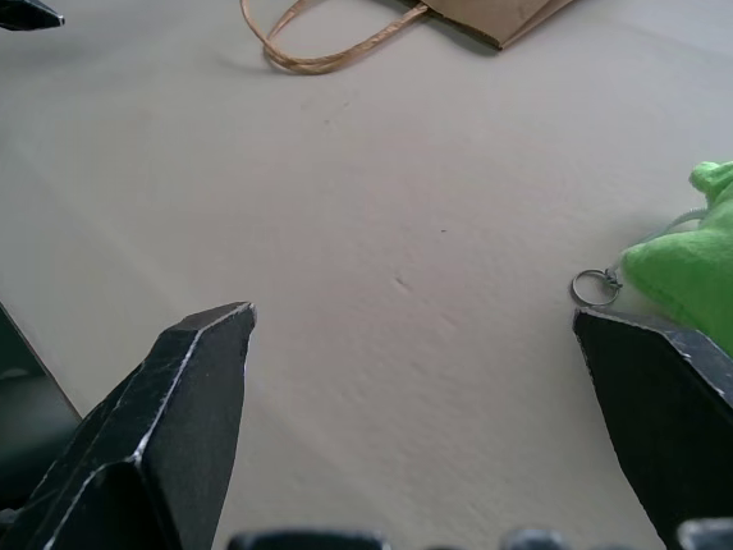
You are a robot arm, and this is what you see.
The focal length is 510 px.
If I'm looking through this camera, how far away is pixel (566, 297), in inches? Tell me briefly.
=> Looking through the camera, pixel (566, 297) is about 7 inches away.
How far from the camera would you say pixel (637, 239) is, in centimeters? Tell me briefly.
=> Pixel (637, 239) sits 19 centimeters from the camera.
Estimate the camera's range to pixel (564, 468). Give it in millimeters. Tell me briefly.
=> The range from the camera to pixel (564, 468) is 152 millimeters.
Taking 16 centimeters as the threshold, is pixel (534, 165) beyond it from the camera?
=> yep
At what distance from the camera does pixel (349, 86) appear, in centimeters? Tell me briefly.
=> In camera coordinates, pixel (349, 86) has a depth of 28 centimeters.
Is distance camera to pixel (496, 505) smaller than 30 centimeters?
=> yep
